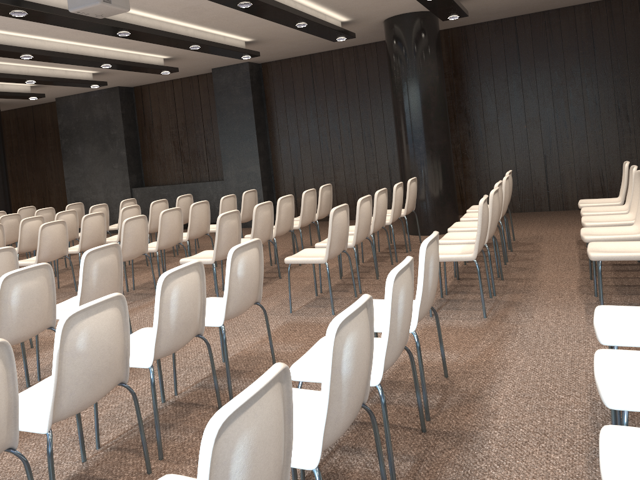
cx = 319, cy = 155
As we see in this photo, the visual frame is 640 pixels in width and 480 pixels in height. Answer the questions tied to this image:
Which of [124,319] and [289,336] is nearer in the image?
[124,319]

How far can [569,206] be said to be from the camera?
860cm

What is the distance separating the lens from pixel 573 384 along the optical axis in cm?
297

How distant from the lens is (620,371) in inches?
82.3

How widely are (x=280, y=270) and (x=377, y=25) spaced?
403 cm

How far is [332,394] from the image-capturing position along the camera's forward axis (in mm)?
1728

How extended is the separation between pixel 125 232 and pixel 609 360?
4.77m

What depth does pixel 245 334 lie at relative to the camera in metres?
4.38

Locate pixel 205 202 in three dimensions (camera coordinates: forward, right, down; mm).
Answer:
(6999, -1465, 598)

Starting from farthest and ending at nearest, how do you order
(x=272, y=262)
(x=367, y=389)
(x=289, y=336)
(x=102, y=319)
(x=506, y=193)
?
(x=272, y=262)
(x=506, y=193)
(x=289, y=336)
(x=102, y=319)
(x=367, y=389)

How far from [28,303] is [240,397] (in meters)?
2.64

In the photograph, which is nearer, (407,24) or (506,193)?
(506,193)

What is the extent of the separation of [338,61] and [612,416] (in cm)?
828

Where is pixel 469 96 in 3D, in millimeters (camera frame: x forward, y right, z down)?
(9125, 2483, -980)

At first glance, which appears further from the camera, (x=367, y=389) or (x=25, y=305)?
(x=25, y=305)

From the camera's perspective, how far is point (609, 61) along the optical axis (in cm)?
826

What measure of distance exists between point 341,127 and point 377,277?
479cm

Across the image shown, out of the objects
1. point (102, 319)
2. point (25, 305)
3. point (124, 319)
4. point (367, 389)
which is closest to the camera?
point (367, 389)

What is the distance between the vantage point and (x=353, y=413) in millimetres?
1844

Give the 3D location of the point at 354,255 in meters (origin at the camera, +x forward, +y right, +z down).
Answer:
(6.97, 0.43, 1.27)

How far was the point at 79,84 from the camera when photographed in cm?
937

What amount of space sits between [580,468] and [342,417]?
1193 millimetres

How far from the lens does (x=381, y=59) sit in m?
9.70
